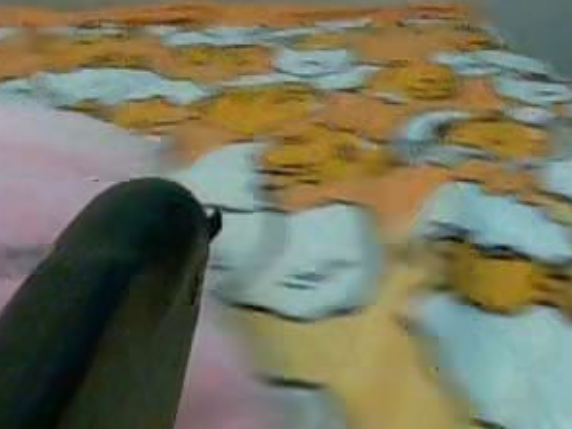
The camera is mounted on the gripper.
<question>Compute the depth of the surface at (x=505, y=246) in camera coordinates. A rough figure will do. Say it as you would aloud.</question>
<answer>Fifty centimetres</answer>
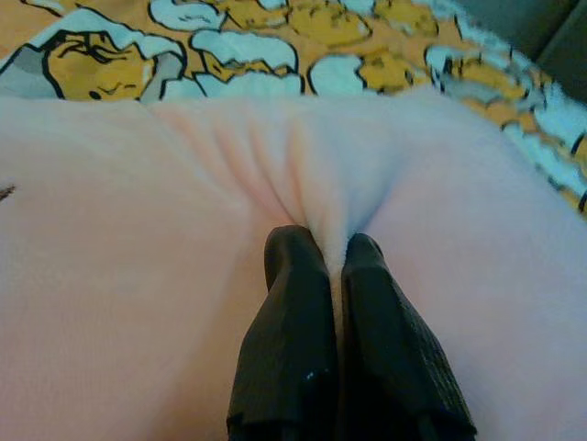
<question>Compute the depth of the surface at (x=42, y=354) in camera coordinates. A rough figure will do. Say it as you would aloud.</question>
<answer>Nine centimetres</answer>
